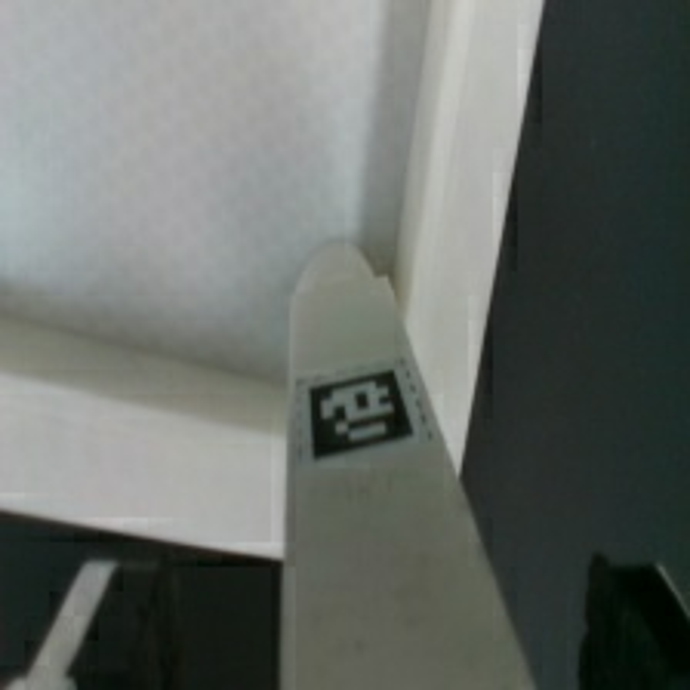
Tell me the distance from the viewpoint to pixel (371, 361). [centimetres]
12.0 centimetres
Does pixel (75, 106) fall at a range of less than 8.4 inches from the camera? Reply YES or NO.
YES
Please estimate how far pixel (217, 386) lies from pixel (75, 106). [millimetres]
69 millimetres
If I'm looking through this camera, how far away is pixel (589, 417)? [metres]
0.209 metres
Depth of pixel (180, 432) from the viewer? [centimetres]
16.2 centimetres
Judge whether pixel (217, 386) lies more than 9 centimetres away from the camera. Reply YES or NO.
YES
